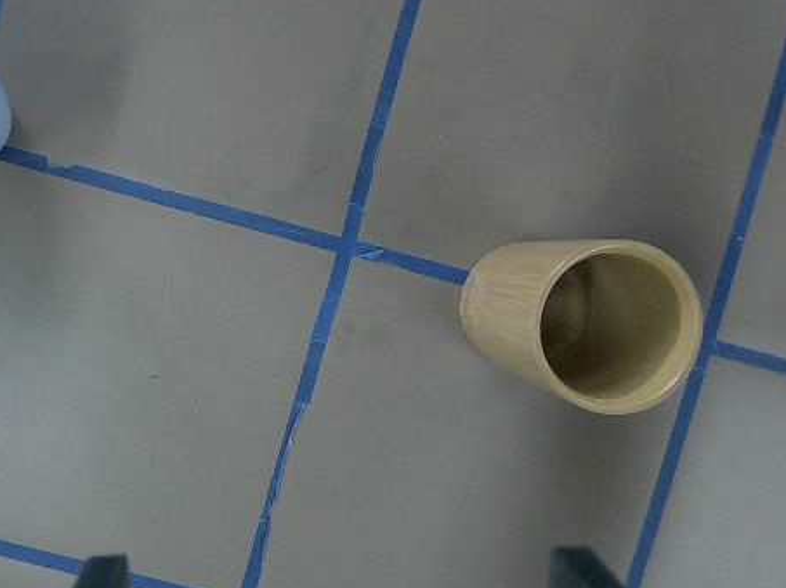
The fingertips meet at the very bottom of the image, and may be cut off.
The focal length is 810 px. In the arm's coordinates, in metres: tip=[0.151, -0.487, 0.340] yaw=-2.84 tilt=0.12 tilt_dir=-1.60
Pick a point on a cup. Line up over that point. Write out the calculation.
Cup: at (594, 318)
Spot straight below the gripper: (276, 382)
Error right in the picture ~ 0.190 m
Error up in the picture ~ 0.036 m
Picture right, in the arm's axes = (cos(yaw), sin(yaw)) = (cos(-2.84), sin(-2.84)) = (-0.955, -0.297)
Picture up, in the arm's axes = (-sin(yaw), cos(yaw)) = (0.297, -0.955)
Move = error right * picture right + error up * picture up = 0.190 * (-0.955, -0.297) + 0.036 * (0.297, -0.955) = (-0.171, -0.091) m
Target = tip + move = (0.151, -0.487) + (-0.171, -0.091) = (-0.020, -0.578) m
Length of the move = sqrt((-0.171)**2 + (-0.091)**2) = 0.194 m
Lined up to begin with (within 0.02 m)? 0.194 >= 0.02, so no
